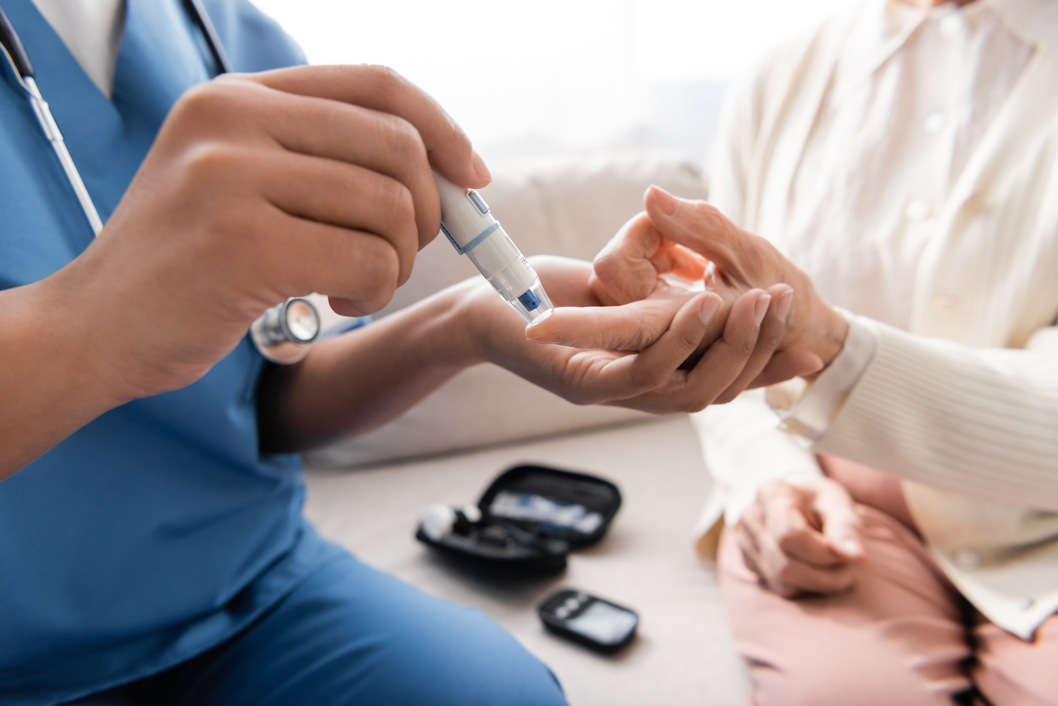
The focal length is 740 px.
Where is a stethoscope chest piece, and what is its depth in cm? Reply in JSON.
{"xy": [287, 331], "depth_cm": 35.1}
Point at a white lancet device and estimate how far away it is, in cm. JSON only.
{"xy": [491, 250], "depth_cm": 25.6}
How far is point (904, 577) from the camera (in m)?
0.398
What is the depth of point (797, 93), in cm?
50.5
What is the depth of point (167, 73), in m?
0.333
